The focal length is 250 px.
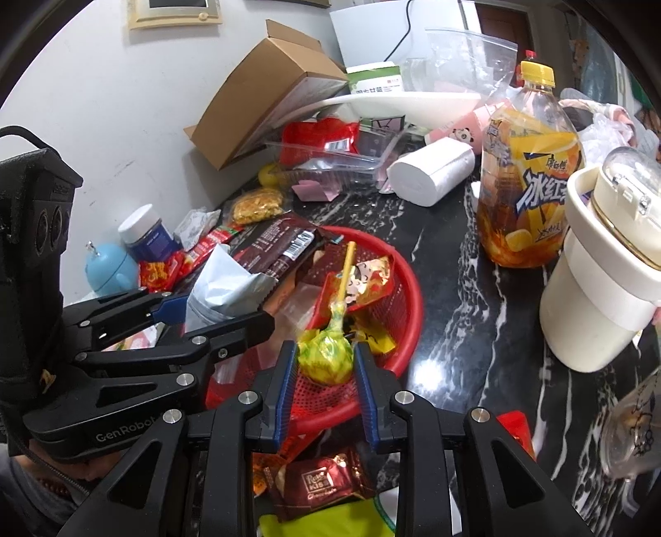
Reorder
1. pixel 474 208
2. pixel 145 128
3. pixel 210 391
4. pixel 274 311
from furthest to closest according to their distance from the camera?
1. pixel 145 128
2. pixel 474 208
3. pixel 274 311
4. pixel 210 391

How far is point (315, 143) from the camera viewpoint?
376mm

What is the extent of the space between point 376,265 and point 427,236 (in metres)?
0.14

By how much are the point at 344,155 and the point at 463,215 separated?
0.19m

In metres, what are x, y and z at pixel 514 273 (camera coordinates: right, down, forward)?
(0.190, -0.009, 0.205)

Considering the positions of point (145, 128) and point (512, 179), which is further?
point (145, 128)

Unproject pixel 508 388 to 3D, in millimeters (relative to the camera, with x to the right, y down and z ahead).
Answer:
(136, 79, 141)

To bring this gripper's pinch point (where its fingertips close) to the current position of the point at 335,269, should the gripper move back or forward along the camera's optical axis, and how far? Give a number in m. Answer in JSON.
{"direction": "forward", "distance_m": 0.070}

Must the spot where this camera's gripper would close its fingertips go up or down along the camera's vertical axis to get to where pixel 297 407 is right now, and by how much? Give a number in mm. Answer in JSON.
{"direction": "down", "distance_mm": 56}

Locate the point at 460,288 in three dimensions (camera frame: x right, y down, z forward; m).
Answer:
(0.126, 0.005, 0.214)

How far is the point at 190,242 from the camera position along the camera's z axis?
14.30 inches

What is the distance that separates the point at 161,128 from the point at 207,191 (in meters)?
0.17

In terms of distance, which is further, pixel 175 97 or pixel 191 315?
pixel 175 97

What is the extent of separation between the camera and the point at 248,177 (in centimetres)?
56.2

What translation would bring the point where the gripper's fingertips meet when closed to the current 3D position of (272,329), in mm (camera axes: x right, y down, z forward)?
(-31, -10, 12)

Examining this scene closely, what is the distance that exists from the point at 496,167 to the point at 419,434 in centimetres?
20.5

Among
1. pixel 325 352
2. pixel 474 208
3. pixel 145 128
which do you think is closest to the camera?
pixel 325 352

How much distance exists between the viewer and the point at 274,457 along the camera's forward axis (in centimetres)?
14.0

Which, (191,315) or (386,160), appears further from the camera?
(386,160)

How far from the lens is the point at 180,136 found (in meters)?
0.38

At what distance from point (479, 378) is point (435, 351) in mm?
43

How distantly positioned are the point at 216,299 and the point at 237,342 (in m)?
0.03

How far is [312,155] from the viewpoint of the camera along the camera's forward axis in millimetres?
373

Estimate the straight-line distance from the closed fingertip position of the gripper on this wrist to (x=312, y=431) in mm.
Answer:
43

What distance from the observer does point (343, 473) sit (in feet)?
0.41

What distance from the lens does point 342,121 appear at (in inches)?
14.61

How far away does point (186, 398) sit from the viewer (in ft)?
0.23
